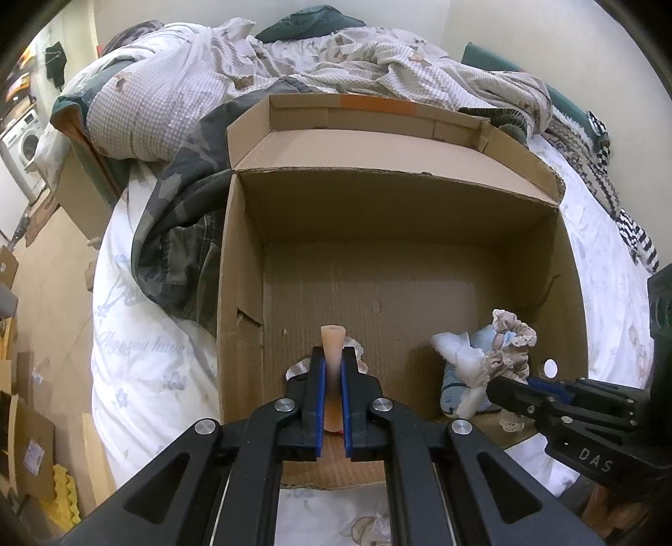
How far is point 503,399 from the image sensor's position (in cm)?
12.6

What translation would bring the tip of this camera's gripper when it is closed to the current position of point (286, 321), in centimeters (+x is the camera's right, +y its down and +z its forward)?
(-4.1, -0.3, 9.3)

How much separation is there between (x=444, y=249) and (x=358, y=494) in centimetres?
25.4

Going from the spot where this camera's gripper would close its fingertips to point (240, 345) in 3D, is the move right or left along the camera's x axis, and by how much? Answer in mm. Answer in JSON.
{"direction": "left", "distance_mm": 57}

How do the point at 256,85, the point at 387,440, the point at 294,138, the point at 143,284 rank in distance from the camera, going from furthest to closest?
the point at 256,85 > the point at 294,138 > the point at 143,284 > the point at 387,440

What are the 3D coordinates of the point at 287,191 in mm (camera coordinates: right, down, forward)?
(-31, -64, 165)

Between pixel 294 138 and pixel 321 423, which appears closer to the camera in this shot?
pixel 321 423

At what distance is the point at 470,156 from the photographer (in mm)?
233

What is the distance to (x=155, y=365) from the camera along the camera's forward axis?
0.660 feet

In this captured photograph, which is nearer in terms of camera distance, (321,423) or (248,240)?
(321,423)

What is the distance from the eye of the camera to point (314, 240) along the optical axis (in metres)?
0.244

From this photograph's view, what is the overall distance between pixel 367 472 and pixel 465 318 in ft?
0.595

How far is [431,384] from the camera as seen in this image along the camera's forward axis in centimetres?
21.4

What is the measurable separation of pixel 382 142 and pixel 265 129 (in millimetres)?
126

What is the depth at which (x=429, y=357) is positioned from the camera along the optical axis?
8.76 inches

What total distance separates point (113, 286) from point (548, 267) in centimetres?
49.0

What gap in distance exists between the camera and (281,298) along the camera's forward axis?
229mm

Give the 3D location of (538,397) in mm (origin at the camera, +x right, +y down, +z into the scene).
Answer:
(121, 66, 106)

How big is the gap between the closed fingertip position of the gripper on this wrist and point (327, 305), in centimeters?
10.2

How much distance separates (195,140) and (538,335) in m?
0.437

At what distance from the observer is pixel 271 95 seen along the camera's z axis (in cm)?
24.2

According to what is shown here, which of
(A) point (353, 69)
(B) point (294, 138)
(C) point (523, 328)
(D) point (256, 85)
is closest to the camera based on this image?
(C) point (523, 328)

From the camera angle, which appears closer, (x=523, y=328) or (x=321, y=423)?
(x=321, y=423)

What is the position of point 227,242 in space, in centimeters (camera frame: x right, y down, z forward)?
(-5.8, -2.3, 13.1)

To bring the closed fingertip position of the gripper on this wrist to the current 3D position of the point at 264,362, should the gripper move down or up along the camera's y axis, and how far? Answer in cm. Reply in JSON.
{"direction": "down", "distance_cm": 3.2}

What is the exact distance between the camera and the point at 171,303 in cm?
20.7

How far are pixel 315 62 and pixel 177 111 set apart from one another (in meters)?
0.501
